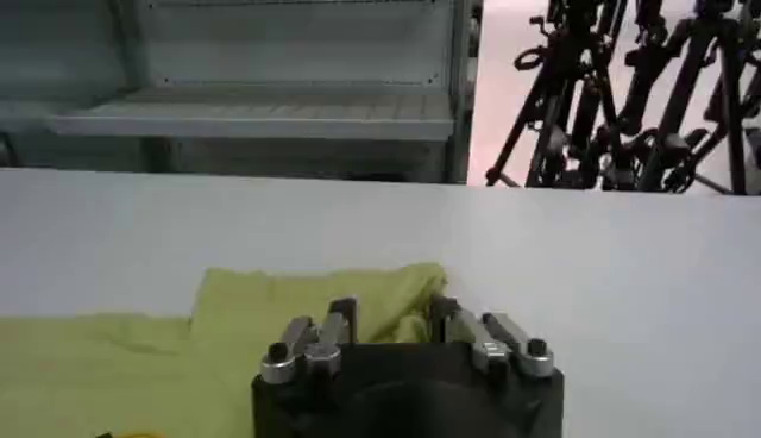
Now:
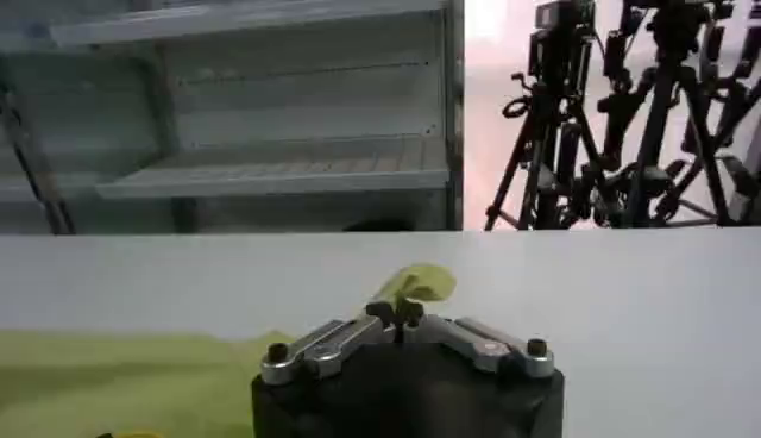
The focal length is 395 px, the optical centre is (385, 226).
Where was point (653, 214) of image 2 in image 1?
[663, 187]
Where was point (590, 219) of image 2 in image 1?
[597, 188]
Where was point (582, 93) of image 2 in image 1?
[612, 40]
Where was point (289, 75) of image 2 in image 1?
[277, 5]
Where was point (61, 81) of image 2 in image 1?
out of view
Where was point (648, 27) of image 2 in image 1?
out of view
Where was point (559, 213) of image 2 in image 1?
[569, 177]
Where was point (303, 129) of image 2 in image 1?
[291, 69]
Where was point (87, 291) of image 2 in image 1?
out of view
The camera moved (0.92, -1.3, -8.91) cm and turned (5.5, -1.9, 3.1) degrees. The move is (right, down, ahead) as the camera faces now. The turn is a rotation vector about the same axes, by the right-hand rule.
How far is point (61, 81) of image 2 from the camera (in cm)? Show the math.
Match in image 1: out of view, so can't triangulate
Depth by eye ≈ 93.9 cm
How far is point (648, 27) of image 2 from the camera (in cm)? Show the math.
Match in image 1: out of view, so can't triangulate
Depth by eye ≈ 90.1 cm
